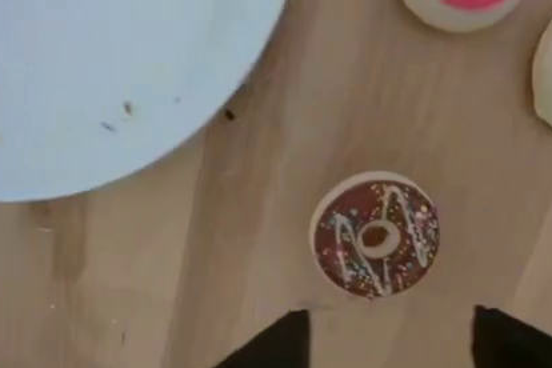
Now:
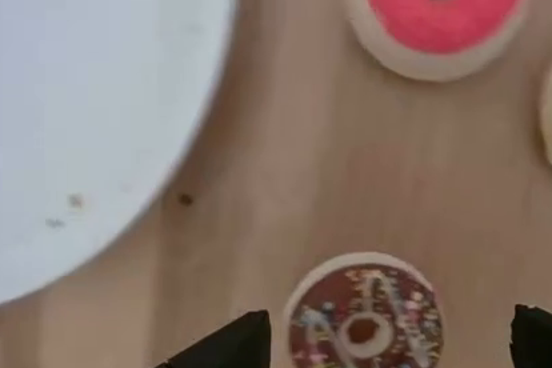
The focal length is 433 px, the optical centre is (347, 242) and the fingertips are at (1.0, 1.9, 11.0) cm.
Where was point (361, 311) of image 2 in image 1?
[378, 219]
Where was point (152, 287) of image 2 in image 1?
[195, 193]
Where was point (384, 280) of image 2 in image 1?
[400, 194]
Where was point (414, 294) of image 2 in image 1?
[421, 206]
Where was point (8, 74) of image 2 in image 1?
out of view
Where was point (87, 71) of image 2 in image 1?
out of view
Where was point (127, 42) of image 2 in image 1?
out of view
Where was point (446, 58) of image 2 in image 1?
[463, 11]
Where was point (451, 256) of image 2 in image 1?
[448, 181]
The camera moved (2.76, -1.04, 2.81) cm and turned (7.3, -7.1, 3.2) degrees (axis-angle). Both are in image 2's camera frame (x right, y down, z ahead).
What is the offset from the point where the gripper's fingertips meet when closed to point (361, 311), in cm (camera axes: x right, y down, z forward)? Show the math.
Match in image 1: (378, 219)
Lens distortion: small
Corrected for the turn = (378, 219) rotated by (-7.3, 7.1, -3.2) degrees = (433, 271)
Disparity in x = 433 - 361 = 72 px
Pixels from centre = 433 - 347 = 86 px
Depth = (focal length · move right - pixels from centre · move ahead) / disparity = (433 · 2.76 - 86 · 2.81) / 72 = (1195.08 - 241.66) / 72 = 953.42 / 72 = 13.2 cm
Right of the camera = (x - centre x) · depth / focal length = (361 - 347) · 13.2 / 433 = 0.4 cm
Down from the camera = (y - centre y) · depth / focal length = (311 - 242) · 13.2 / 433 = 2.1 cm
From the fingertips = (right, down, depth) - fingertips = (0.4, 2.1, 13.2) - (1.0, 1.9, 11.0) = (-0.6, 0.2, 2.2) cm
If I closed now, would that point be between the fingertips? no
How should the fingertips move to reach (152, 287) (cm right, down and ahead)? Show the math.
Match in image 1: (195, 193)
Lens distortion: small
Corrected for the turn = (195, 193) rotated by (-7.3, 7.1, -3.2) degrees = (253, 256)
Disparity in x = 253 - 152 = 101 px
Pixels from centre = 253 - 347 = -94 px
Depth = (focal length · move right - pixels from centre · move ahead) / disparity = (433 · 2.76 - (-94) · 2.81) / 101 = (1195.08 - (-264.14)) / 101 = 1459.22 / 101 = 14.4 cm
Right of the camera = (x - centre x) · depth / focal length = (152 - 347) · 14.4 / 433 = -6.5 cm
Down from the camera = (y - centre y) · depth / focal length = (287 - 242) · 14.4 / 433 = 1.5 cm
From the fingertips = (right, down, depth) - fingertips = (-6.5, 1.5, 14.4) - (1.0, 1.9, 11.0) = (-7.5, -0.4, 3.4) cm
If I closed now, would that point be between the fingertips? no
